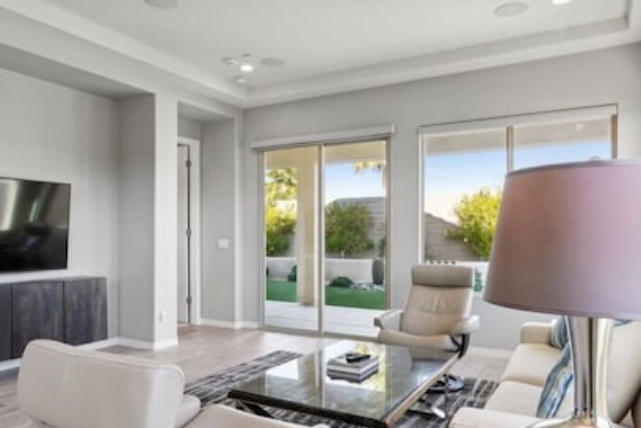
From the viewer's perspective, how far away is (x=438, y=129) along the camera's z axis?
17.6 ft

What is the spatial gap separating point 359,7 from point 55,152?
3.28 m

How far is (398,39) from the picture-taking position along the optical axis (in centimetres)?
478

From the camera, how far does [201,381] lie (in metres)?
4.02

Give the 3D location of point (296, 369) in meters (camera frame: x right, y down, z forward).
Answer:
(-0.14, 0.94, 2.93)

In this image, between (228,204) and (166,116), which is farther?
(228,204)

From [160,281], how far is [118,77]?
2.12 meters

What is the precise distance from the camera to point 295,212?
6281 mm

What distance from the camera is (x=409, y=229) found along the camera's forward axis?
17.9ft

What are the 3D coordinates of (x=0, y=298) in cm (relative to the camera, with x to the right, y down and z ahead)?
(-261, 69, 390)

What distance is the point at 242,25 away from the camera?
4.37m

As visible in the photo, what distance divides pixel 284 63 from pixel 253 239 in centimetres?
231

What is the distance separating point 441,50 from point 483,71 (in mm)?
511

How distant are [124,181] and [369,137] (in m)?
2.82

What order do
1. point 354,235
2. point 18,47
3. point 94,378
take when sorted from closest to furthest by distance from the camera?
point 94,378 → point 18,47 → point 354,235

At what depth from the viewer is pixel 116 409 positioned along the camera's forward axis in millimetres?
1191

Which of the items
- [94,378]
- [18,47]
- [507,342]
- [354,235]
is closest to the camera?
[94,378]

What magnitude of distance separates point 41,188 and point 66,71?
1.11m

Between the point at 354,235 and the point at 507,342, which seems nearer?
the point at 507,342

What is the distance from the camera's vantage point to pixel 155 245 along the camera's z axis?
5234 mm

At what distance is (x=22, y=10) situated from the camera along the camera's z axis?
3.71 m

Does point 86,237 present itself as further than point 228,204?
No

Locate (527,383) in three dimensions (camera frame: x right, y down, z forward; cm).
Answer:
(110, 91, 264)
